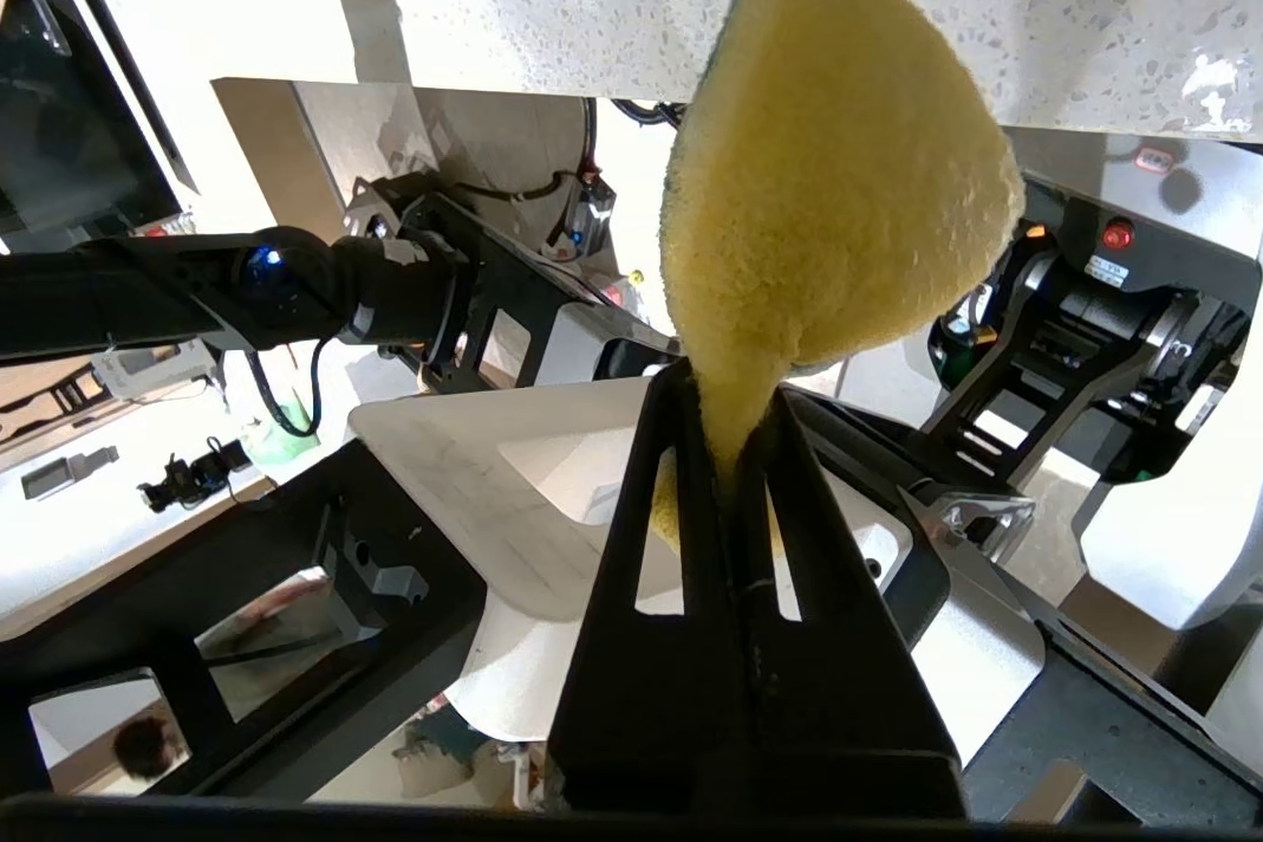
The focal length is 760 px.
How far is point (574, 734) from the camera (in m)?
0.073
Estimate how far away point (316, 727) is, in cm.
22.3
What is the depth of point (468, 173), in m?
2.199
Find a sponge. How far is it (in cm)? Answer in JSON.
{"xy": [827, 192], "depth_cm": 10.6}
